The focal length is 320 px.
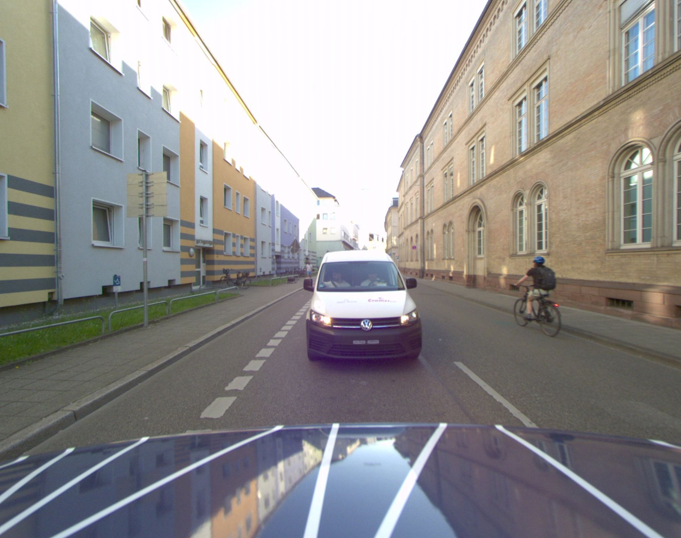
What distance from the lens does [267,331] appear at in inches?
306

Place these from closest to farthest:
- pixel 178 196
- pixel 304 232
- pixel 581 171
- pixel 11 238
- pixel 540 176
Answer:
pixel 11 238 < pixel 581 171 < pixel 540 176 < pixel 178 196 < pixel 304 232

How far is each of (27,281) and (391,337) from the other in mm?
8237

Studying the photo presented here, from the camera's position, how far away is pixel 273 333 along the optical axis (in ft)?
24.9

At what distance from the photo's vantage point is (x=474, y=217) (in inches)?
749

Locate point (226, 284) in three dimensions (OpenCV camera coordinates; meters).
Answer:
(-6.04, 0.80, 16.70)

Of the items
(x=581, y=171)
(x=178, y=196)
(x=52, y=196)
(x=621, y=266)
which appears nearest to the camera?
(x=52, y=196)

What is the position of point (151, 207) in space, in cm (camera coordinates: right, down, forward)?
(-417, -135, 692)

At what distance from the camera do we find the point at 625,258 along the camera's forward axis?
8.30m

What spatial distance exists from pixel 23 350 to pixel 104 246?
5.39m

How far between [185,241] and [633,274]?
15.4 meters

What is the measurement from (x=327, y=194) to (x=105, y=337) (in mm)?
62290

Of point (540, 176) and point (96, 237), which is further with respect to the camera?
point (540, 176)

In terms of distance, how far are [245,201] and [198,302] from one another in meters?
12.7

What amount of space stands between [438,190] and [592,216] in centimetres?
1752

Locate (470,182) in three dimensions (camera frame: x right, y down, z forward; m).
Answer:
(7.87, -5.25, 19.27)

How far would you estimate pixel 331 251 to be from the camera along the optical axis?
66215mm

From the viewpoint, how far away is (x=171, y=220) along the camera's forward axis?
1276 cm

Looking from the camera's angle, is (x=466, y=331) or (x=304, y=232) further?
(x=304, y=232)

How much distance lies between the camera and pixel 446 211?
24.0m

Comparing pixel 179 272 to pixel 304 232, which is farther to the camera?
pixel 304 232

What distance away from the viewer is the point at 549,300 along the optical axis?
673 cm

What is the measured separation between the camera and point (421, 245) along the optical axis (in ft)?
102
